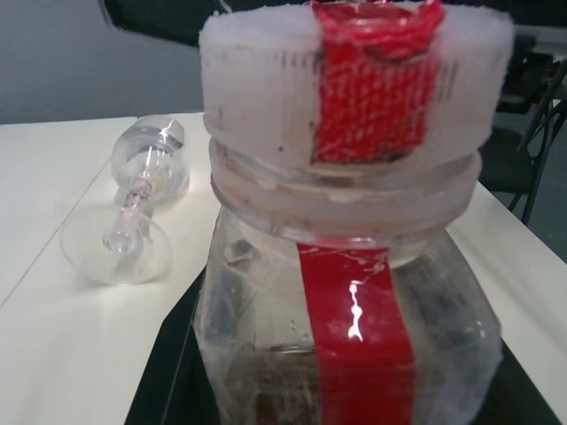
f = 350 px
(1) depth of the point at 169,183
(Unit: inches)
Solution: 13.1 inches
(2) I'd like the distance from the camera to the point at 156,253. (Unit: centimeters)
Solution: 25.9 centimeters
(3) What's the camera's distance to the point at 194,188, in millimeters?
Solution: 328 millimeters
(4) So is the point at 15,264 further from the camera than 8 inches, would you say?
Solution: yes
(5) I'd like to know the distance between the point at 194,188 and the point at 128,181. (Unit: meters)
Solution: 0.066 meters
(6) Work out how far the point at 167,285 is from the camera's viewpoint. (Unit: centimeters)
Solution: 23.9 centimeters
